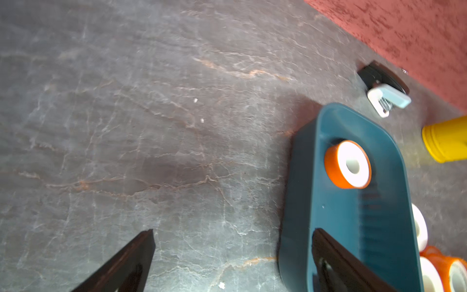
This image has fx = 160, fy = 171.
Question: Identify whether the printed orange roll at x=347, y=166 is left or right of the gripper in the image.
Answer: Right.

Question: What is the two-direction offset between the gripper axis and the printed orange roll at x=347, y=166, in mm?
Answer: Right by 190 mm and down by 63 mm.

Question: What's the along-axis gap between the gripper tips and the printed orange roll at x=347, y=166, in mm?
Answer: 161 mm.

